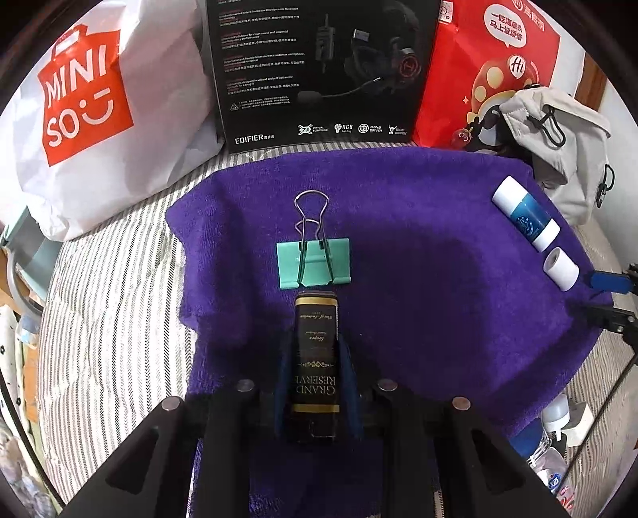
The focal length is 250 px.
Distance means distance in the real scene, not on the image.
distance between the spot at pixel x=242, y=244 and the spot at pixel x=397, y=426	4.9 inches
depth of the spot at pixel x=140, y=129	4.8 inches
camera-to-spot at pixel x=160, y=216 distance	7.2 inches
the spot at pixel x=279, y=216 distance from lens	6.4 inches
the spot at pixel x=397, y=426 or the spot at pixel x=483, y=179 farther away	the spot at pixel x=483, y=179
